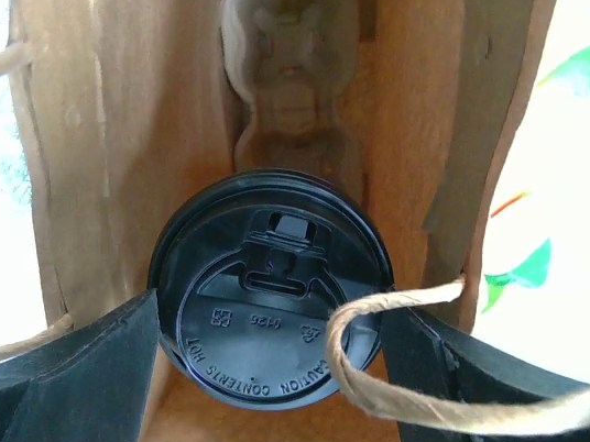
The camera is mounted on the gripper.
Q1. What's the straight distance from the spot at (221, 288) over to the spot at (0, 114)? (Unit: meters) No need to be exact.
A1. about 0.25m

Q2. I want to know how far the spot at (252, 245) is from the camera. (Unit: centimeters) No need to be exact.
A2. about 14cm

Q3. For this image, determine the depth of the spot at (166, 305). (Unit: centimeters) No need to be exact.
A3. about 14cm

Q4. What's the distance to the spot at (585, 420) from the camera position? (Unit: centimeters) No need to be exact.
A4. about 5cm

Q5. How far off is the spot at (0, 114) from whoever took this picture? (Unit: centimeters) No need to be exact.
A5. about 29cm

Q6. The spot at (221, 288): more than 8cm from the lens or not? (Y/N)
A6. Y

